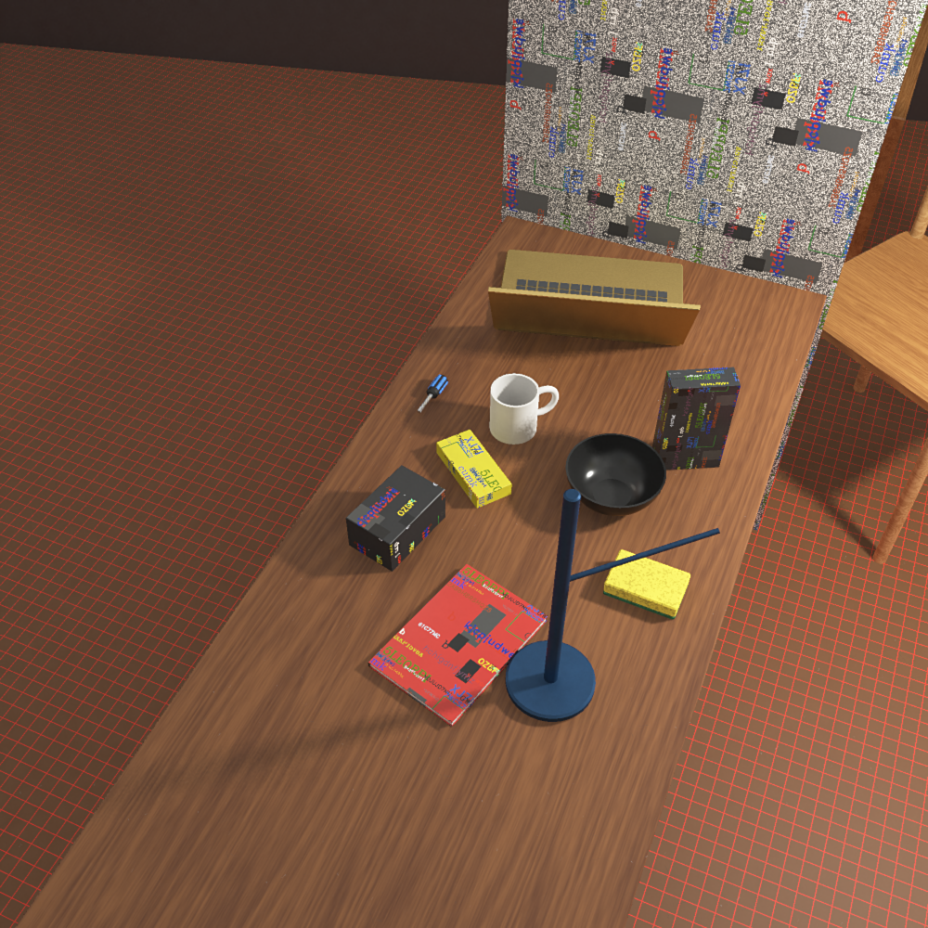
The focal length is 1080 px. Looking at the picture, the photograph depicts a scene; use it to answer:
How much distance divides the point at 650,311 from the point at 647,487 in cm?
27.5

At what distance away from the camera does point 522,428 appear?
1.64 metres

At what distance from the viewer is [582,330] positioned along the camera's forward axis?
1793mm

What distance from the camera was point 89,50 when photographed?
385.7 cm

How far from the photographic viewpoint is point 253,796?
127.4 centimetres

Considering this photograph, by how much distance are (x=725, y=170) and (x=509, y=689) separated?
0.98 metres

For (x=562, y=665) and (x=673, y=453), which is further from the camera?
(x=673, y=453)

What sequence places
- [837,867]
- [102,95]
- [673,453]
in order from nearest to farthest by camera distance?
[673,453] → [837,867] → [102,95]

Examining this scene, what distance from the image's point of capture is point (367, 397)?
2.67 m

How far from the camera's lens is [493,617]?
56.41 inches

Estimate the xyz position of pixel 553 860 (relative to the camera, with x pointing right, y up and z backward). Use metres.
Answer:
(0.101, -0.448, -1.224)

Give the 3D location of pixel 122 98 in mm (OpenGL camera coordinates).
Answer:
(-1143, 1224, -3631)

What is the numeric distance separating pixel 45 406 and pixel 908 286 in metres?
1.99

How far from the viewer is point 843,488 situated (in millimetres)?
2470

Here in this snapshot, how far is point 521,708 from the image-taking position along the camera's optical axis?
1344 mm

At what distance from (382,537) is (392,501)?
0.07 metres

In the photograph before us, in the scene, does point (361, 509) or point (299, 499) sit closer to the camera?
point (361, 509)
